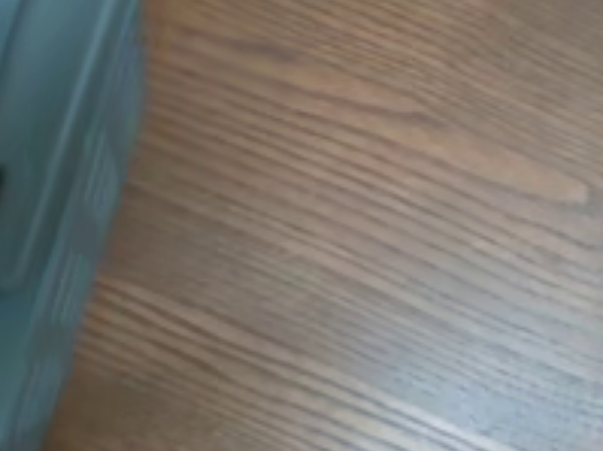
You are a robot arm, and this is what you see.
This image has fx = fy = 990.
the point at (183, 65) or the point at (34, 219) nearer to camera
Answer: Closer: the point at (34, 219)
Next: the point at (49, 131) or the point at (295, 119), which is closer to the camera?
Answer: The point at (49, 131), I think.
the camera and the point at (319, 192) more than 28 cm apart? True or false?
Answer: True.
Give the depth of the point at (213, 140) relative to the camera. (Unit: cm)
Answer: Roughly 44.4 cm.
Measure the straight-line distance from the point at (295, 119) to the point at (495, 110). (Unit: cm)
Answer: approx 9.0 cm
